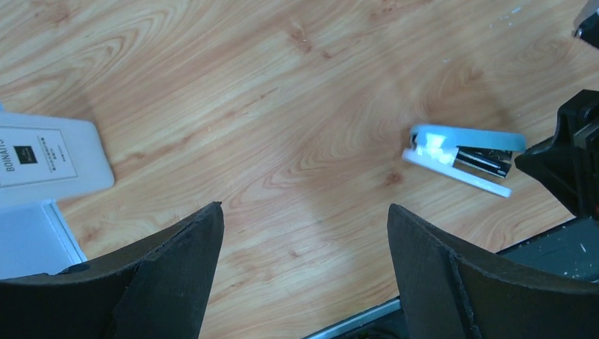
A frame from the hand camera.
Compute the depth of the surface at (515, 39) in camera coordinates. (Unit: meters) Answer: 0.301 meters.
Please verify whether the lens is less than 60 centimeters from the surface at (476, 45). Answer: Yes.
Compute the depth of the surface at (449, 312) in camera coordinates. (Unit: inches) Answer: 3.3 inches.
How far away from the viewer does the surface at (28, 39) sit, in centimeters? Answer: 34.6 centimeters.
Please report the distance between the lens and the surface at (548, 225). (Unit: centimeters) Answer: 31.0 centimeters.
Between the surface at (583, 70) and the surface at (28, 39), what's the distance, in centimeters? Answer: 56.7 centimeters.
